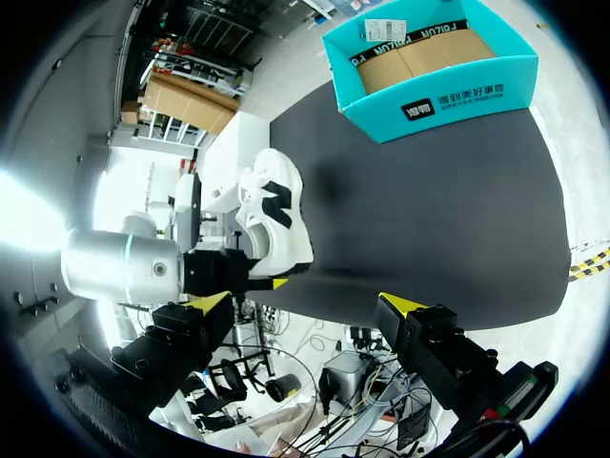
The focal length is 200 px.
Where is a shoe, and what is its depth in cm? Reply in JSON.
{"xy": [272, 223], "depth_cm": 35.7}
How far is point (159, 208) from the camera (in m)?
3.35
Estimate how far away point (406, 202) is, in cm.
37.0
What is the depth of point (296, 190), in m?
0.41
